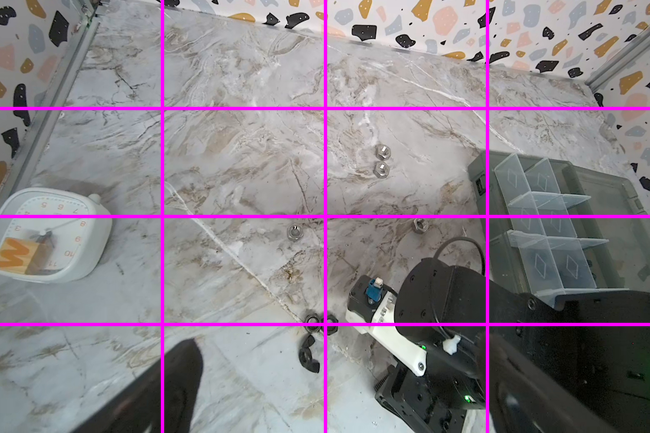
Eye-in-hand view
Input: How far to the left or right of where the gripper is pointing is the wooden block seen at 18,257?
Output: 31.7 cm to the left.
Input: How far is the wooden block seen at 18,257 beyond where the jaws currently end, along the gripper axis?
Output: Around 16.6 cm.
